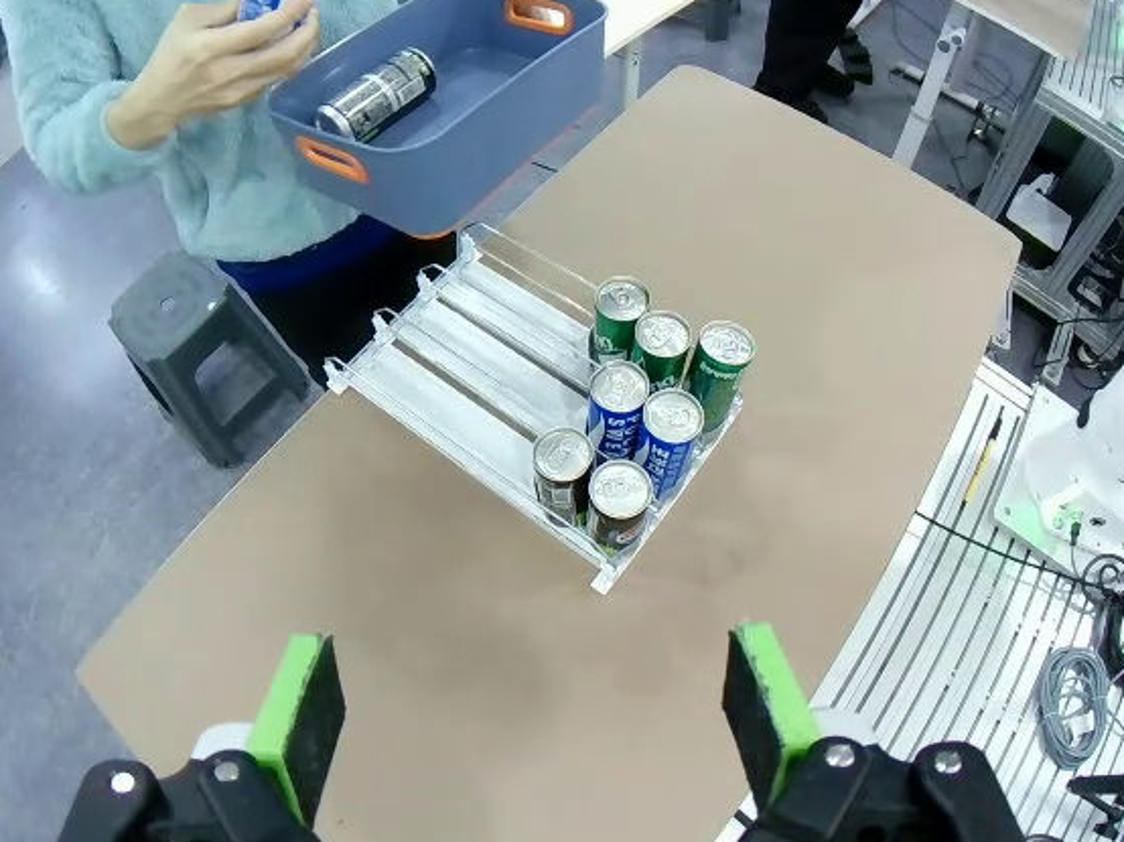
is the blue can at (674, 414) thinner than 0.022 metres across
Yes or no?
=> No
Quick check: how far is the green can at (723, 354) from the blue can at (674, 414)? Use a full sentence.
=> A straight line from the green can at (723, 354) to the blue can at (674, 414) would be 0.075 metres long.
